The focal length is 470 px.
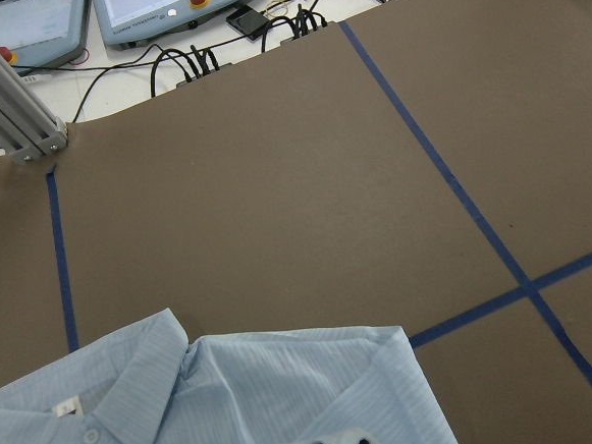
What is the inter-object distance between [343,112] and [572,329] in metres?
0.310

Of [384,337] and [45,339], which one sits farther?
[45,339]

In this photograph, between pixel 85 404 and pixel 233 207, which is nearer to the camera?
pixel 85 404

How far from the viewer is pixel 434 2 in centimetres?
59.3

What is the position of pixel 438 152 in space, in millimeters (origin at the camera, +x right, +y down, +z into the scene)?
(148, -72, 483)

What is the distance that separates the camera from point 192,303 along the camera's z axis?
17.64 inches

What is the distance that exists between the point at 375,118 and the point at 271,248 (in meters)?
0.189

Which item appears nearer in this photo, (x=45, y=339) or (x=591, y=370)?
(x=591, y=370)

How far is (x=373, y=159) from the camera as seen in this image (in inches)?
19.39

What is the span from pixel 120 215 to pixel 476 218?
1.199 feet

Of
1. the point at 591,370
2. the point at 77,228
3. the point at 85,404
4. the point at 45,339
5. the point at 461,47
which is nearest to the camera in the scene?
the point at 591,370

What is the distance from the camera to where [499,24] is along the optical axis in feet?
1.824

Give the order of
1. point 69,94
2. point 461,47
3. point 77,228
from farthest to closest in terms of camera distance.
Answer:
point 69,94 > point 461,47 > point 77,228

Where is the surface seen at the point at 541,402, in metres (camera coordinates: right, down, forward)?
(0.187, 0.138, 0.358)

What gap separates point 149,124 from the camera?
1.867 ft

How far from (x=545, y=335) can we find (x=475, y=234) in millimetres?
103

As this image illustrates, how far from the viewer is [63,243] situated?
0.506 m

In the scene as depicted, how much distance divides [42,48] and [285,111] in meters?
0.519

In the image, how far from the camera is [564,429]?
1.139ft

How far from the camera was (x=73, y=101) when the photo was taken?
77.2cm

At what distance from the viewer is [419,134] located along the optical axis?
498mm

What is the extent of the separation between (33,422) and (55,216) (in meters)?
0.214

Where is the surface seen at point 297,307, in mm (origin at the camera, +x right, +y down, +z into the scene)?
(1, 77, 429)
